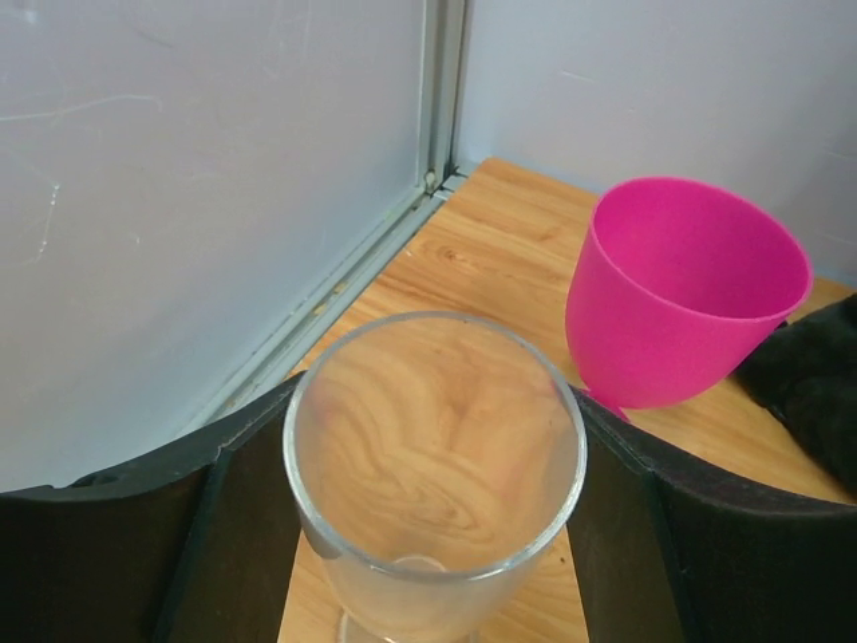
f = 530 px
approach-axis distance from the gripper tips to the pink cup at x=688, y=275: 9.9 centimetres.
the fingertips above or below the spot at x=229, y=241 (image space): Below.
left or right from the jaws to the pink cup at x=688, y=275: Right.
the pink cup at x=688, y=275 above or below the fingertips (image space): Above.
